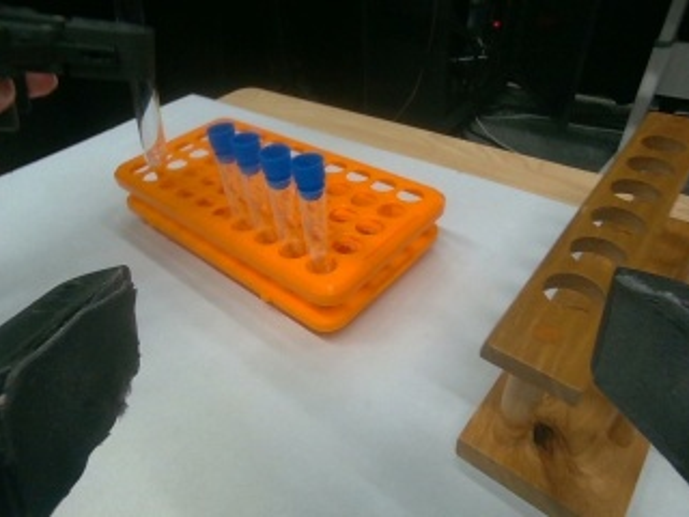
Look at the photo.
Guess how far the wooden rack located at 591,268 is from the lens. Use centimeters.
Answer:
20.1 cm
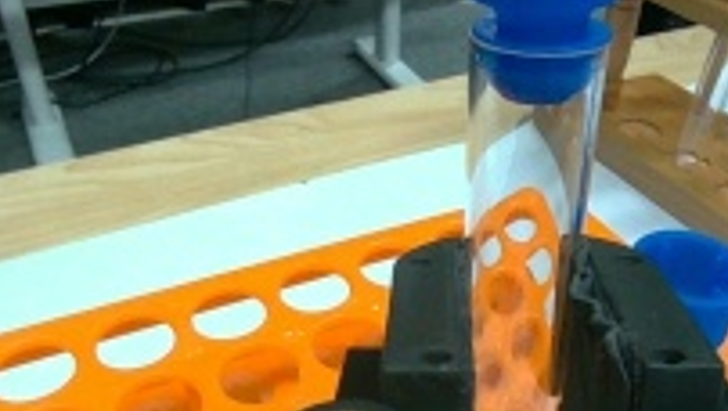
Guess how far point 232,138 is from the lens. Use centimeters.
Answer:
40.8 cm
